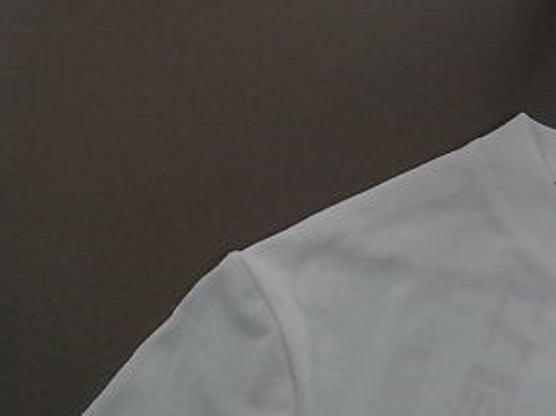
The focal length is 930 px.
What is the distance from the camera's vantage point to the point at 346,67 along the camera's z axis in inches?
16.24

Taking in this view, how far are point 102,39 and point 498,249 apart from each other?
0.203 m

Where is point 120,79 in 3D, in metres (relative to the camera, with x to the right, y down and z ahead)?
(-0.070, -0.057, 0.421)

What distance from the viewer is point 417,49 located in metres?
0.413

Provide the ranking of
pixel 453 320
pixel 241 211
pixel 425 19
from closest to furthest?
pixel 453 320 < pixel 241 211 < pixel 425 19

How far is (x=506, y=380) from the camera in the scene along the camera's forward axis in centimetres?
34.2

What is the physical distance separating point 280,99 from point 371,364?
126mm

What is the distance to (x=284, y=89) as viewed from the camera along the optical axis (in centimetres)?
41.1

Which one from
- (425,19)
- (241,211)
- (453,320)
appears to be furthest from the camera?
(425,19)

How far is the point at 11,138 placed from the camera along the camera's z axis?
0.413 m

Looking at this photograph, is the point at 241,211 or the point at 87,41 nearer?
the point at 241,211

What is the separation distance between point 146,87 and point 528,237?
0.177 meters

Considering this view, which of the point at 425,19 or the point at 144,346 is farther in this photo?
the point at 425,19

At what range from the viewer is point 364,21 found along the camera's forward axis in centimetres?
42.3

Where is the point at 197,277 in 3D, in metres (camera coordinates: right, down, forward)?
(-0.032, 0.028, 0.375)

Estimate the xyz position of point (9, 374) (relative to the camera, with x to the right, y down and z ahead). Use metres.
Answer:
(-0.105, 0.065, 0.364)

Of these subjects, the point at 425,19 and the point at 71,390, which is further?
the point at 425,19

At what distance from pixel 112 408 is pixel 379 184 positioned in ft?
0.457

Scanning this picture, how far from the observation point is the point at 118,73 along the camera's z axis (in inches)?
16.66

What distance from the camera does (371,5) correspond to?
426mm

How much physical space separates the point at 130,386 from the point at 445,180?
150 millimetres

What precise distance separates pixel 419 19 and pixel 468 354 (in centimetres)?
15.7

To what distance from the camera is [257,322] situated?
36.1 cm
